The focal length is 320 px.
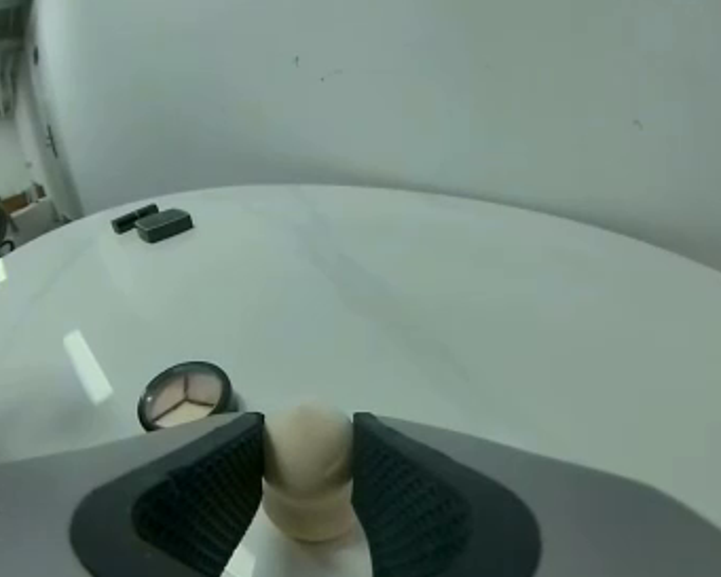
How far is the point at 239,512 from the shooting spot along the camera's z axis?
0.291 feet

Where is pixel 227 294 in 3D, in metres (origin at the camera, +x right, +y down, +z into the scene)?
(-0.113, 0.007, 0.259)

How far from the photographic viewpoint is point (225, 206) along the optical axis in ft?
1.52

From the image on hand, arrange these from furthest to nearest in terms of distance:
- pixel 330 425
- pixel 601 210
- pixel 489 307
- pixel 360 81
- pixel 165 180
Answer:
1. pixel 165 180
2. pixel 360 81
3. pixel 601 210
4. pixel 489 307
5. pixel 330 425

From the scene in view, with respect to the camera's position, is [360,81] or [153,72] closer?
[360,81]

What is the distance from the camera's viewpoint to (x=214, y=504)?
0.08m

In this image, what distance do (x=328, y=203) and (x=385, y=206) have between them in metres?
0.08

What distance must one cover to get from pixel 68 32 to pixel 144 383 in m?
2.18

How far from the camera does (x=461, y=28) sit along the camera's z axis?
33.4cm

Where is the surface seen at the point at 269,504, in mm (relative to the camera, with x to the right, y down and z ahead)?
(-33, 85, 110)

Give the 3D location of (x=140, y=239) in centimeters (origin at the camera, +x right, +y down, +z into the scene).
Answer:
(-29.3, -6.2, 36.5)

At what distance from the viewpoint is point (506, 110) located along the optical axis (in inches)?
14.23

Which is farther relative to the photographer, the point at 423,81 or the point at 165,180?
the point at 165,180

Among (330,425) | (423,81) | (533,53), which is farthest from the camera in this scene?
(423,81)

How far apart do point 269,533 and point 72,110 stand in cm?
240.3

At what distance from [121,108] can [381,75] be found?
3.766ft

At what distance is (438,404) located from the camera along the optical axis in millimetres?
172

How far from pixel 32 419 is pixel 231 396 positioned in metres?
0.14

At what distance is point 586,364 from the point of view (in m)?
0.19

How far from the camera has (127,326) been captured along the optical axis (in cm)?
22.1

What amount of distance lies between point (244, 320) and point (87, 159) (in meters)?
2.13

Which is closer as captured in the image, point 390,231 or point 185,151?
point 390,231

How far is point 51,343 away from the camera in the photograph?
19.6cm
